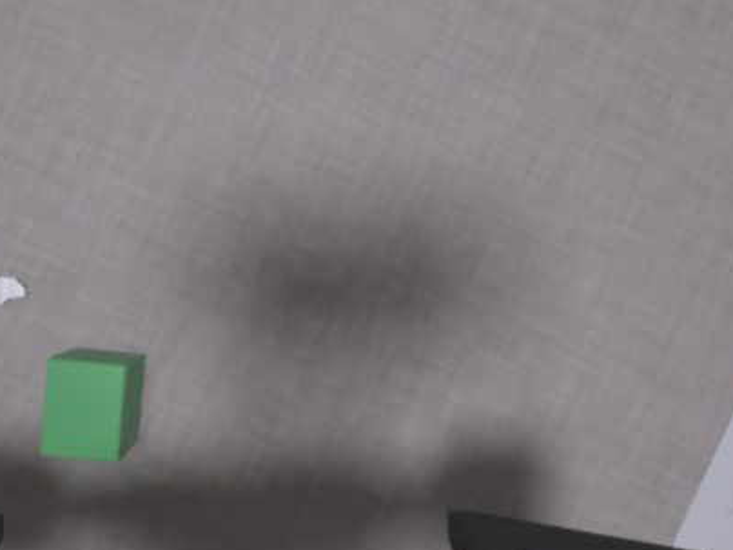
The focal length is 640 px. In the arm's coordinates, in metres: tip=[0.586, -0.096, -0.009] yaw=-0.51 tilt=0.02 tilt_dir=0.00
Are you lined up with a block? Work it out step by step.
Block: at (93, 403)
Going straight down, the gripper lands at: (242, 470)
Error right in the image ≈ -0.037 m
Error up in the image ≈ 0.025 m
Image right, in the arm's axes = (cos(yaw), sin(yaw)) = (cos(-0.51), sin(-0.51)) = (0.873, -0.488)
Image up, in the arm's axes = (-sin(yaw), cos(yaw)) = (0.488, 0.873)
Move = error right · image right + error up · image up = -0.037 · (0.873, -0.488) + 0.025 · (0.488, 0.873) = (-0.020, 0.040) m
New position = tip + move = (0.586, -0.096) + (-0.020, 0.040) = (0.566, -0.056) m
Length of the move = √((-0.020)² + 0.040²) = 0.045 m
Lined up (within 0.02 m)? 0.045 ≥ 0.02, so no
